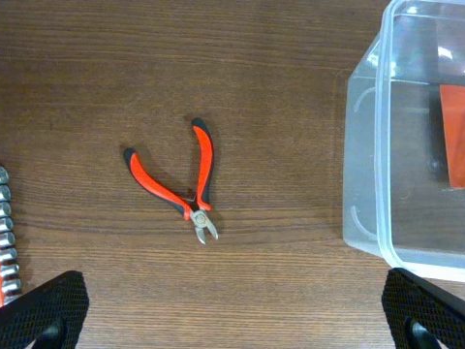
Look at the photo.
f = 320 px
end effector tip to the orange pliers at 196,214 distance:
179 millimeters
remaining TCP advance to the container at 444,233:
161 millimeters
the container at 444,233 lateral offset from the jaws:
187 millimeters to the right
